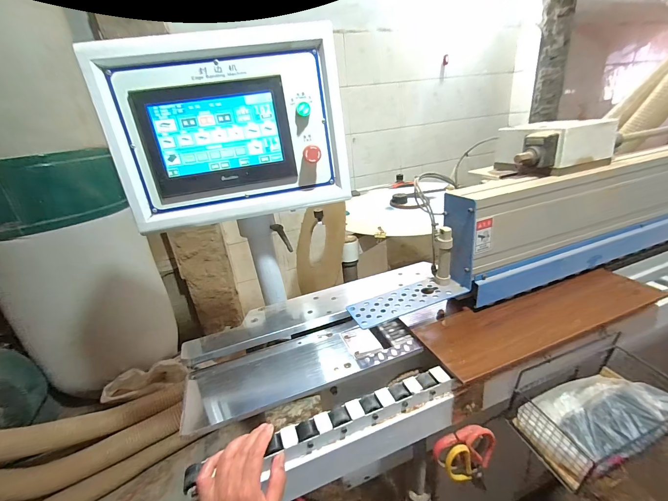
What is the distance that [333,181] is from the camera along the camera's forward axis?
2.197 ft

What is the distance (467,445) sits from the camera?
50.8cm

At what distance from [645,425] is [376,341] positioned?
1.537 feet

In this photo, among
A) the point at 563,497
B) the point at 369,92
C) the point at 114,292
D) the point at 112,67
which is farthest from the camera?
the point at 369,92

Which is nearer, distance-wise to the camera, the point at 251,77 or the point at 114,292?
the point at 251,77

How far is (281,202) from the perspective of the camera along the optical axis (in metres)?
0.651

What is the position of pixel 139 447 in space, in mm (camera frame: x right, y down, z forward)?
(-869, 882, 1370)

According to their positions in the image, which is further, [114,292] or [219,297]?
[219,297]

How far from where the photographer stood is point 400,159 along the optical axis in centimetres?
245.2

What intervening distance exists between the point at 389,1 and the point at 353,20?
254 millimetres

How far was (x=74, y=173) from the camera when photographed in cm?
135.5

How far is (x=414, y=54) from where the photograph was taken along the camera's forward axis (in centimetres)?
225.0

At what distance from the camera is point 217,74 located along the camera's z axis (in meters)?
0.569

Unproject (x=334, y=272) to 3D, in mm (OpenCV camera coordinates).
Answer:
(1, 81, 1136)

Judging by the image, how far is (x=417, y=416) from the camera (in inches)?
19.20

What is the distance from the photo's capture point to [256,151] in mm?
618

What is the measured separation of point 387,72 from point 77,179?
2016 mm

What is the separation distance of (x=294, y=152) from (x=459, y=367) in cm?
50.6

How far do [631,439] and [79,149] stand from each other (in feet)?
6.648

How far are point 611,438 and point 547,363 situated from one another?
0.145m

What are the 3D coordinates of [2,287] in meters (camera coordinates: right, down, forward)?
(-1.408, 0.159, 1.301)

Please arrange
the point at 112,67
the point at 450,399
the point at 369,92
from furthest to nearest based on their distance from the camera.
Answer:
the point at 369,92 > the point at 112,67 > the point at 450,399

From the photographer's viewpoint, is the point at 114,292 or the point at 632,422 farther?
the point at 114,292
